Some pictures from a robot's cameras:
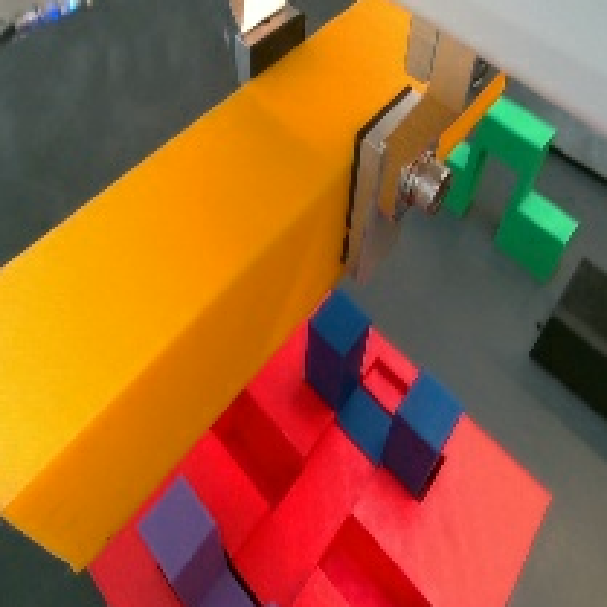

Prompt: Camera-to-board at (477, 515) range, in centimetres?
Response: 30.0 cm

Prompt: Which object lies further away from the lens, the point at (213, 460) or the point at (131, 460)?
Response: the point at (213, 460)

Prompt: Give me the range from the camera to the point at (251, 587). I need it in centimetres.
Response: 28.2 cm

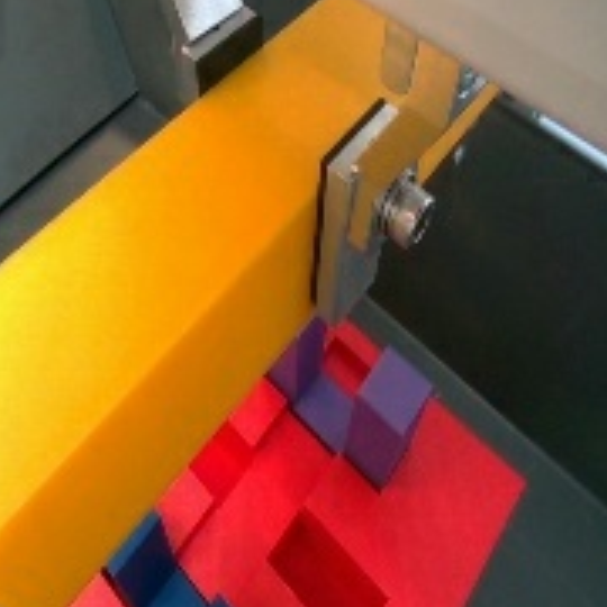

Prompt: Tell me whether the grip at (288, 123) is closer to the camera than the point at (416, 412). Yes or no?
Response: yes

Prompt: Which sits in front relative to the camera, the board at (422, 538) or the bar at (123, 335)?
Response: the bar

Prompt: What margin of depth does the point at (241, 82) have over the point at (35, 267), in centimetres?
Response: 3.3 cm

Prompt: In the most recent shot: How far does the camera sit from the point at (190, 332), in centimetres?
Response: 9.6 cm

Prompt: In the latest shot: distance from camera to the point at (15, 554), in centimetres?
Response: 8.0 cm

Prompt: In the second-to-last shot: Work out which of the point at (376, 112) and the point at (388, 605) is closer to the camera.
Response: the point at (376, 112)

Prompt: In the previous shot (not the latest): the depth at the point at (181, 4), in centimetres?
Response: 42.8 cm

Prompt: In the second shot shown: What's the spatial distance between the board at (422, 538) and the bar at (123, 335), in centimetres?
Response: 25.6 cm

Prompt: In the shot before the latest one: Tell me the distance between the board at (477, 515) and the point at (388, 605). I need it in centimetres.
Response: 7.8 cm

